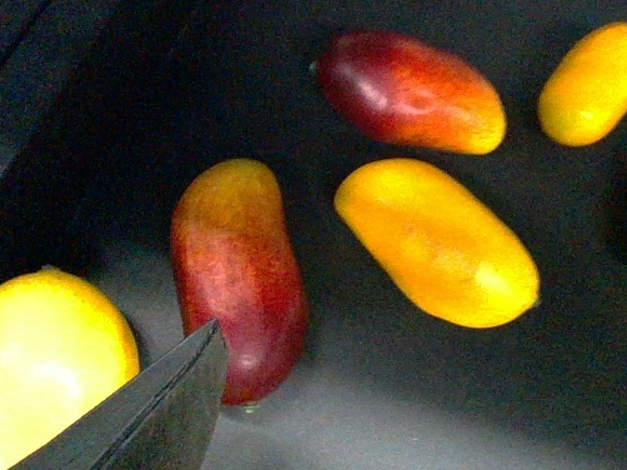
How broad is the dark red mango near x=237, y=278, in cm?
6 centimetres

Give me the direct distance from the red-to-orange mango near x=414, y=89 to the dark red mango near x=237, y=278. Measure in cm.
14 centimetres

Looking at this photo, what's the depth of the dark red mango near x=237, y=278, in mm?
223 millimetres

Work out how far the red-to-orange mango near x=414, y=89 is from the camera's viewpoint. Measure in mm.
274 millimetres

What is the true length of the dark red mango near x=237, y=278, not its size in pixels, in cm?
12 centimetres

